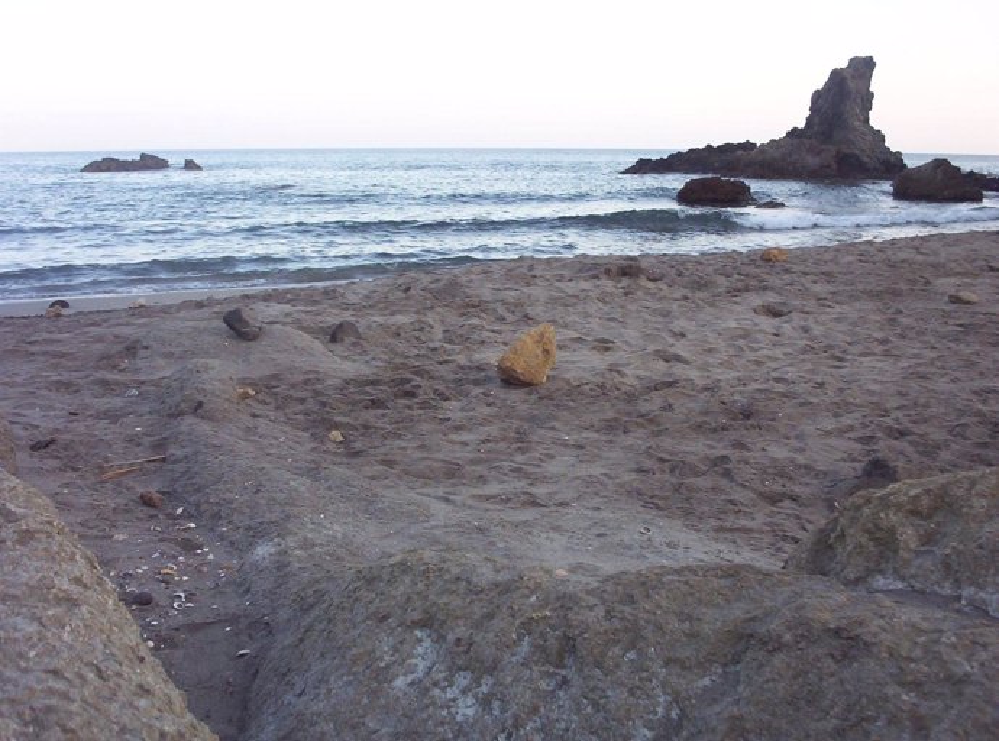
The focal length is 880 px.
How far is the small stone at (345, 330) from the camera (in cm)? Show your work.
Edge pixels: (328, 339), (360, 332)
True size ≈ 23.6 cm
Size in the image = sqrt((360 - 328)^2 + (339 - 332)^2) = 33 px
Depth = focal length * true size / size in the image = 880 * 23.6 / 33 = 629.3 cm
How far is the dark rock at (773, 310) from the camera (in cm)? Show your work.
Edge pixels: (753, 307), (792, 312)
True size ≈ 33.5 cm
Size in the image = sqrt((792 - 753)^2 + (312 - 307)^2) = 39 px
Depth = focal length * true size / size in the image = 880 * 33.5 / 39 = 755.9 cm
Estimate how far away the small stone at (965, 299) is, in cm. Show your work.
Edge pixels: (947, 297), (979, 299)
True size ≈ 27.7 cm
Size in the image = sqrt((979 - 947)^2 + (299 - 297)^2) = 32 px
Depth = focal length * true size / size in the image = 880 * 27.7 / 32 = 761.8 cm
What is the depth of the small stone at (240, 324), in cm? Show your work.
Edge pixels: (226, 311), (258, 338)
True size ≈ 29.1 cm
Size in the image = sqrt((258 - 226)^2 + (338 - 311)^2) = 42 px
Depth = focal length * true size / size in the image = 880 * 29.1 / 42 = 609.7 cm
